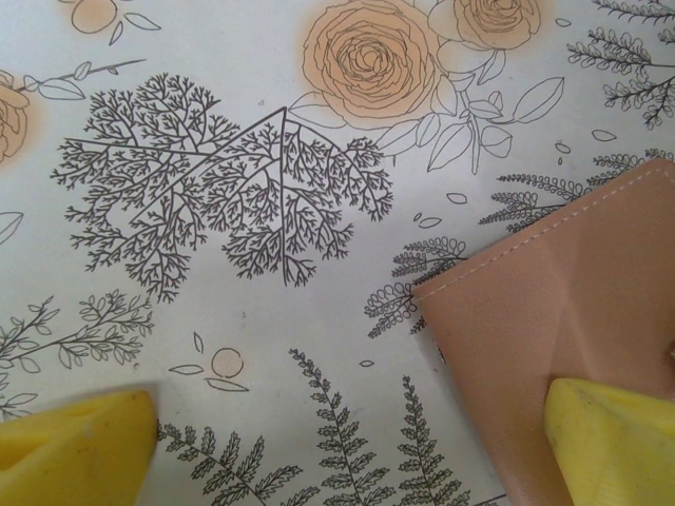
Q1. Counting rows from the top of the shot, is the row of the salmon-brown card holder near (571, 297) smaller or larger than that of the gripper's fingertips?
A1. smaller

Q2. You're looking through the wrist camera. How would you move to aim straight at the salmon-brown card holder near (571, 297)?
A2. 0.052 m to the right / 0.021 m up

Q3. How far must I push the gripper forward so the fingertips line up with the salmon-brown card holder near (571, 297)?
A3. 0.012 m

